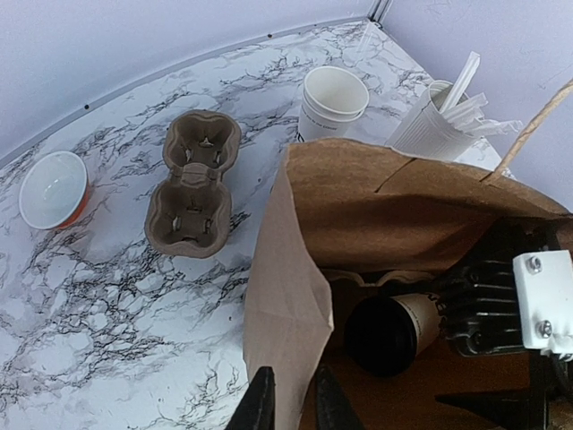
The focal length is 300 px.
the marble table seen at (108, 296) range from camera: 34.3cm
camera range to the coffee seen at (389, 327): 27.6cm
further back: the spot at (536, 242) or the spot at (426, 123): the spot at (426, 123)
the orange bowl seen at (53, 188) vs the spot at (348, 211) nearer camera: the spot at (348, 211)
